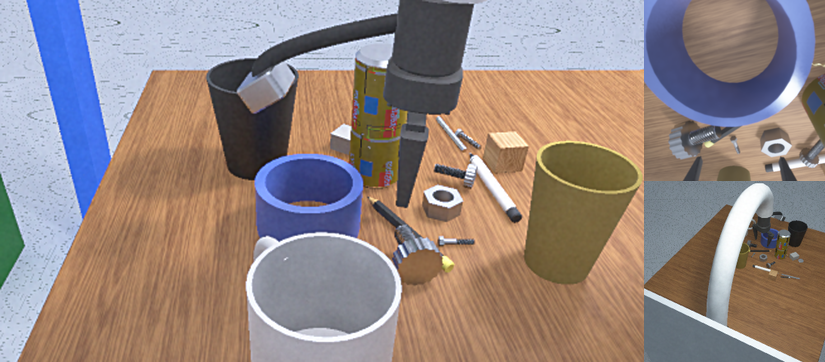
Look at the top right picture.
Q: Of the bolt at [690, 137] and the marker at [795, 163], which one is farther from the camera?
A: The marker.
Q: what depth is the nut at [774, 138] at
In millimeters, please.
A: 156mm.
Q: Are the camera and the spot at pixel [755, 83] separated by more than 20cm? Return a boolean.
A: False
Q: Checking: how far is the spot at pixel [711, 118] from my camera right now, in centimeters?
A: 9.6cm.
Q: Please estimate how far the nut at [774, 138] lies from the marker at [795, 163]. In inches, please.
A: 3.0in.
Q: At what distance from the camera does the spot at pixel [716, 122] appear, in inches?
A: 3.9in.
